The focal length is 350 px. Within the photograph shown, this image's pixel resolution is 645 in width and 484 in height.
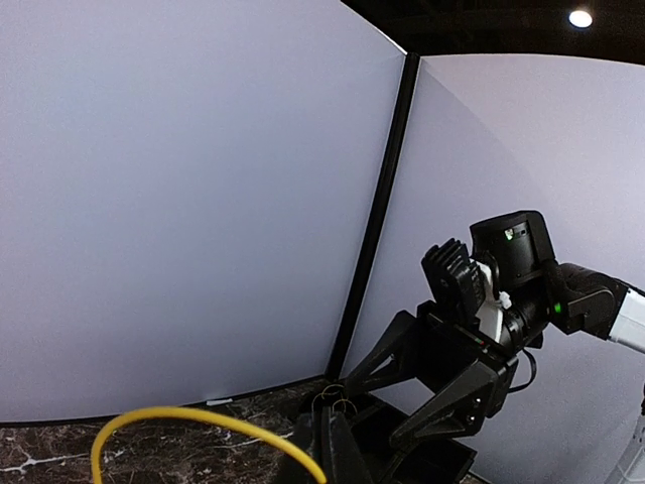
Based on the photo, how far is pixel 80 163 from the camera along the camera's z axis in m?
0.434

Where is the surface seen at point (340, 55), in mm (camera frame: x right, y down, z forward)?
(59, -424, 704)

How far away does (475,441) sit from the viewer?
66.0 centimetres

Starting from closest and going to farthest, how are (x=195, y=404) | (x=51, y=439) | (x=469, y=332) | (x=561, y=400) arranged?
1. (x=469, y=332)
2. (x=51, y=439)
3. (x=561, y=400)
4. (x=195, y=404)

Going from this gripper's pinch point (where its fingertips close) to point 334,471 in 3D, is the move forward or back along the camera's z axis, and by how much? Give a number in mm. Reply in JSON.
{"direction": "back", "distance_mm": 29}

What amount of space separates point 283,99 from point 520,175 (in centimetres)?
52.4

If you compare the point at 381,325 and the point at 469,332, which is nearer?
the point at 469,332

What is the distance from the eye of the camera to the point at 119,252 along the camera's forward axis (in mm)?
514

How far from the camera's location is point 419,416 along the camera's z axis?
198 mm

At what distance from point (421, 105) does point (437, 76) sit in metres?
0.093

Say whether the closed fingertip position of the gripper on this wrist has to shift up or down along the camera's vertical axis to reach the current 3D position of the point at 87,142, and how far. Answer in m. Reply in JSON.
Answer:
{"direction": "up", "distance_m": 0.207}

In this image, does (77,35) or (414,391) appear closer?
(77,35)

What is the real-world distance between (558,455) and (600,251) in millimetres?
437

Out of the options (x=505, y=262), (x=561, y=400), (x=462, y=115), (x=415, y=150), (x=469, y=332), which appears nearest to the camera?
(x=469, y=332)

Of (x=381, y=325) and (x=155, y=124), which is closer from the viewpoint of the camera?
(x=155, y=124)

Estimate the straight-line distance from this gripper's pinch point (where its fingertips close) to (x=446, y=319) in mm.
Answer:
190

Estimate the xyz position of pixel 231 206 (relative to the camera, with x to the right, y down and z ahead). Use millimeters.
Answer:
(-156, -71, 639)

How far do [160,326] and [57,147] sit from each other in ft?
1.209

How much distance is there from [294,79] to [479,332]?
596 millimetres

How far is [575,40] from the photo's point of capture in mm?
1732

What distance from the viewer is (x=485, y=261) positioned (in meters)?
0.267

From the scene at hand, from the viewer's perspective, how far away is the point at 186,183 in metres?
0.566

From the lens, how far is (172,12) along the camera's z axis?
0.448m

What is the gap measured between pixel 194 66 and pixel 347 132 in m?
0.395

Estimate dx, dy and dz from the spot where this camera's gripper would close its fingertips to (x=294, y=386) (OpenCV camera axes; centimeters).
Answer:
(-5.3, 31.7, 75.4)

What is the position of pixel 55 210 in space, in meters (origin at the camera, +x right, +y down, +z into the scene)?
(-0.394, -0.051, 0.424)

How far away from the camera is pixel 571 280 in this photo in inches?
10.18
